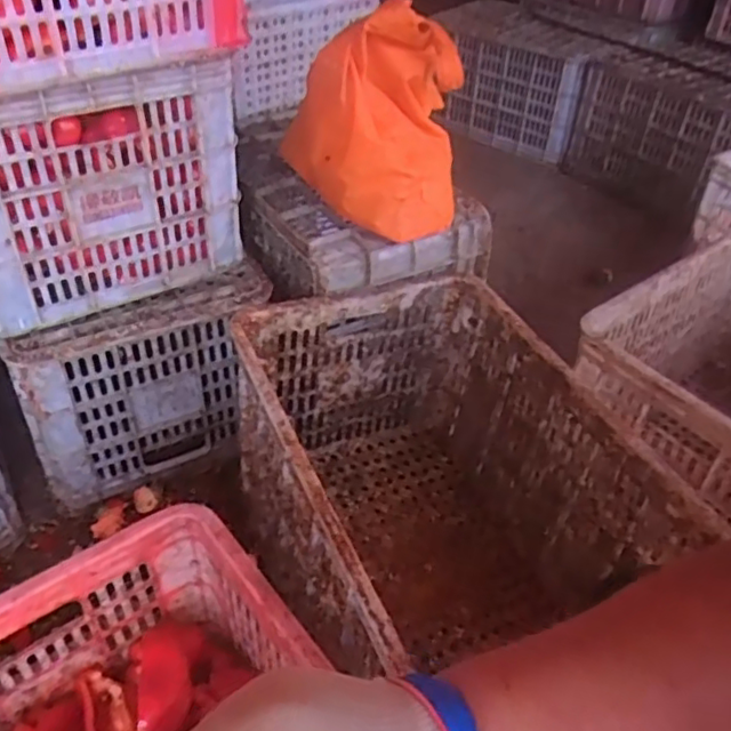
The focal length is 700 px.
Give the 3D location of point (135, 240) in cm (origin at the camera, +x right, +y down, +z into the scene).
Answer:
(-28.3, -15.4, 84.5)

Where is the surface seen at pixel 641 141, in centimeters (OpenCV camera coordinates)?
(64.3, -52.5, 163.4)

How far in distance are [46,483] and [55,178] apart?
46.8 centimetres

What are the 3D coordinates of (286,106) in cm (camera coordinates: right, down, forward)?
(-14.9, -48.4, 128.7)

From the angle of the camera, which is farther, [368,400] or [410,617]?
[368,400]

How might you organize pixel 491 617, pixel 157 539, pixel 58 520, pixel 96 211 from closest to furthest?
pixel 157 539 → pixel 96 211 → pixel 491 617 → pixel 58 520

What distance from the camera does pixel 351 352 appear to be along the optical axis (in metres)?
0.952

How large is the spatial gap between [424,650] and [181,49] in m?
0.727

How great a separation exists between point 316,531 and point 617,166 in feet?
4.593

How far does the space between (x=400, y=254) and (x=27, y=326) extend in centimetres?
47.3

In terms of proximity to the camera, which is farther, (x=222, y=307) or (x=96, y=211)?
(x=222, y=307)

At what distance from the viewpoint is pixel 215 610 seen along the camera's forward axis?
744 millimetres

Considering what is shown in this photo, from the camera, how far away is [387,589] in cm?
88.8

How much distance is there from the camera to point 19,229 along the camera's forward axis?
0.759 meters

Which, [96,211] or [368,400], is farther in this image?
[368,400]

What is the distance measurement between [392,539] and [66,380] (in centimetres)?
46.9

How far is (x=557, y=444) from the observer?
0.862 m

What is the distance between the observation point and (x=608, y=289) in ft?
4.717

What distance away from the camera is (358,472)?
1.042m

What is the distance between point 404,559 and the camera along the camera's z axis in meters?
0.932

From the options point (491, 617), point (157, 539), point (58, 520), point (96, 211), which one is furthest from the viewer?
point (58, 520)

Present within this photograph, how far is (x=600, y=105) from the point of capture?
170.2cm

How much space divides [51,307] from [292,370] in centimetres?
30.8
